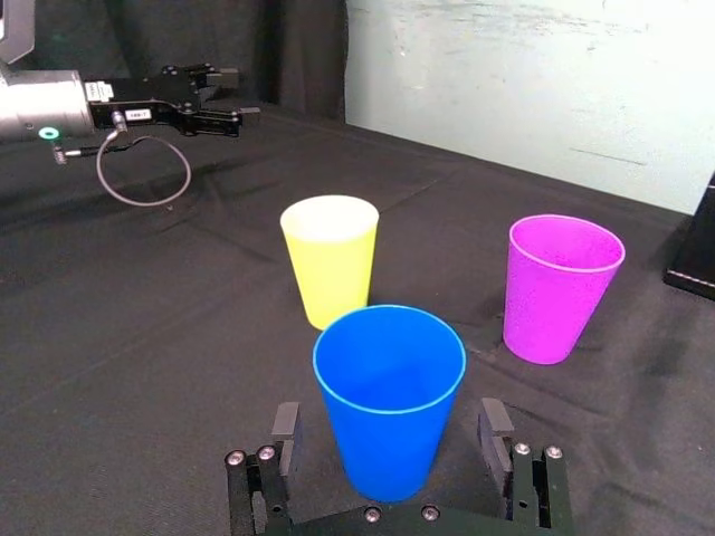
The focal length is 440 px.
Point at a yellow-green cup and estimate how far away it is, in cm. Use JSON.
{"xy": [329, 229], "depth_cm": 31.8}
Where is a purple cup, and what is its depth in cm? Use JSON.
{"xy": [564, 240], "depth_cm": 28.6}
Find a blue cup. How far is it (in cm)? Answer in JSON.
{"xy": [388, 362], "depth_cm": 22.6}
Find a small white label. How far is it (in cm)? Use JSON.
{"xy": [142, 114], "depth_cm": 40.7}
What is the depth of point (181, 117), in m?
0.411
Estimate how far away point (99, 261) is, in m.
0.402
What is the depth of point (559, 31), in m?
0.698
